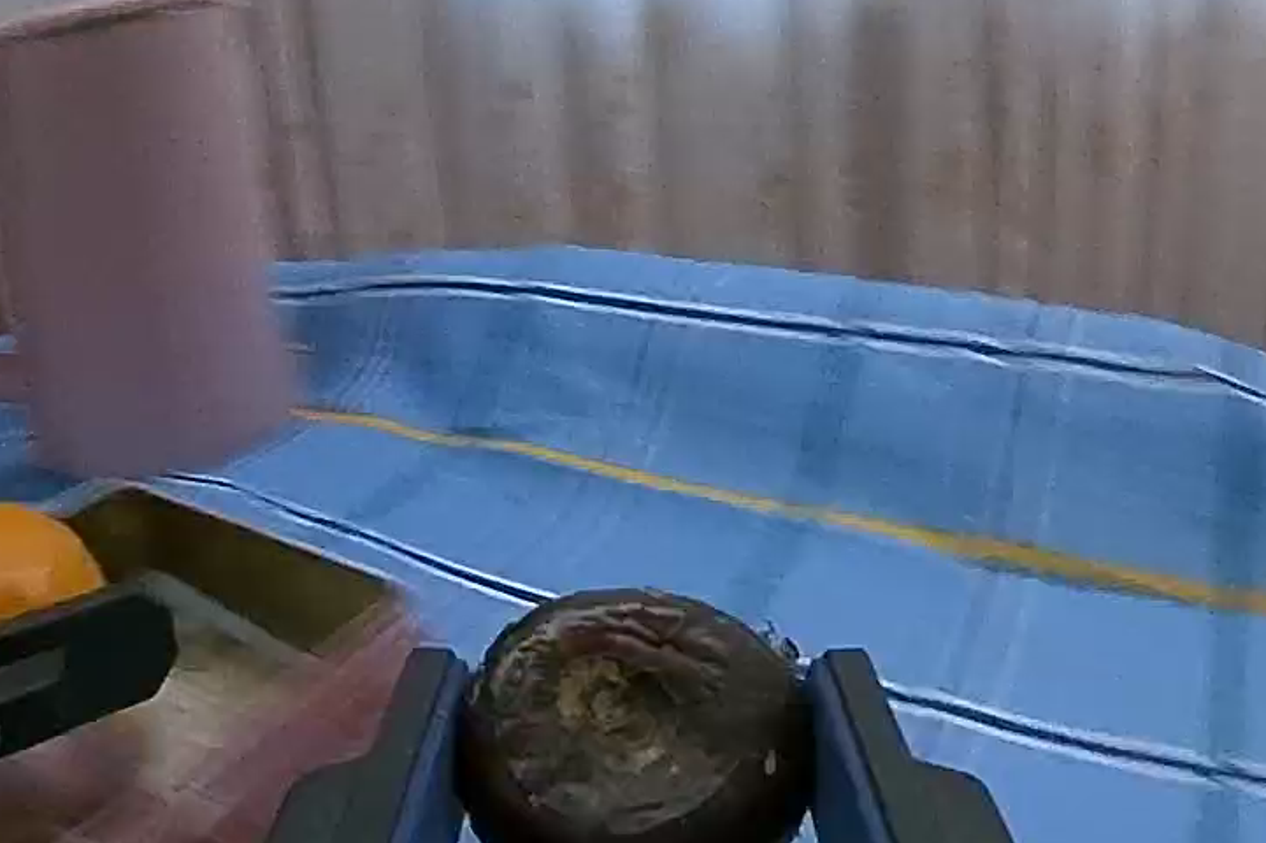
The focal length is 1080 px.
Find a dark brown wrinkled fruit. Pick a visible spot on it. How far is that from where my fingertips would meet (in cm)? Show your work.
Where the fingertips would meet: at (637, 696), depth ≈ 12.9 cm
Dark brown wrinkled fruit: at (640, 759), depth ≈ 10.6 cm
Ahead = object depth - fingertip depth = 10.6 - 12.9 = -2.3 cm
Right of the fingertips ≈ 0.0 cm
Down from the fingertips ≈ 0.0 cm
Distance = √(ahead² + right² + down²) = √((-2.3)² + 0.0² + 0.0²) = 2.3 cm
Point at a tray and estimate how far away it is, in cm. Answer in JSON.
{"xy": [267, 598], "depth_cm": 31.4}
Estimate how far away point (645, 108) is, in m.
1.25
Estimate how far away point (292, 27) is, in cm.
101.1
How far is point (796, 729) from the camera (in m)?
0.11
